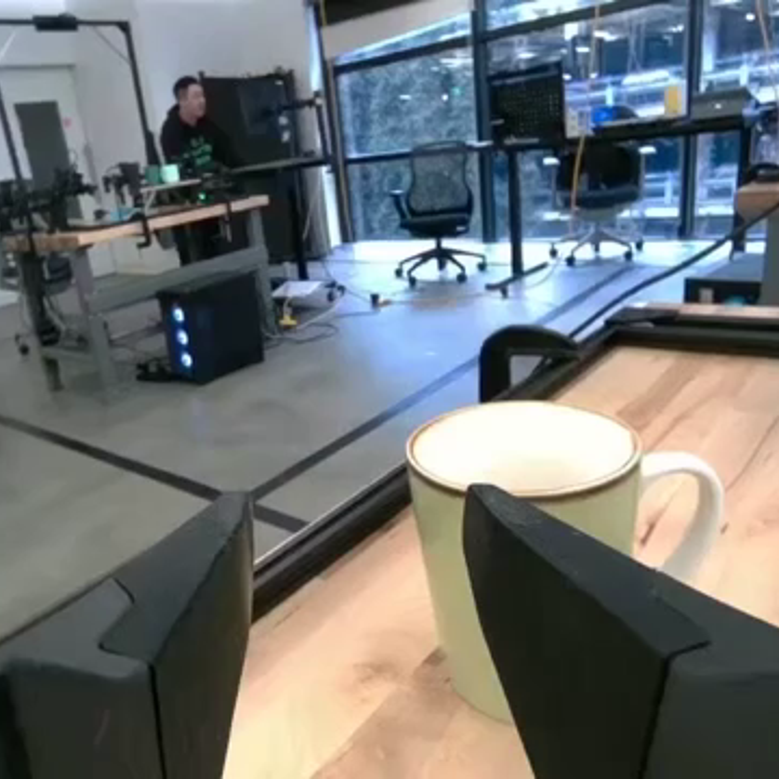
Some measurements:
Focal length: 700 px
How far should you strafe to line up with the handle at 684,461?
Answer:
16.0 centimeters to the right.
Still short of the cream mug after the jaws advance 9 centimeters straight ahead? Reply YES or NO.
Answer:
YES.
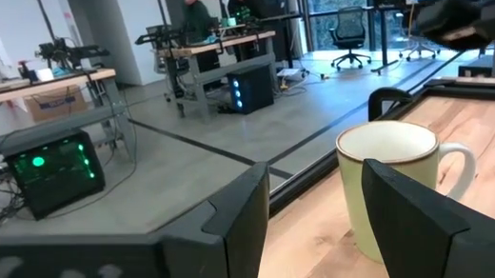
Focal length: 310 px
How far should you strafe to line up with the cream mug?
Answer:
9.2 centimeters to the right.
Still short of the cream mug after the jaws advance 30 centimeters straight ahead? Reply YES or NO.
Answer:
NO.
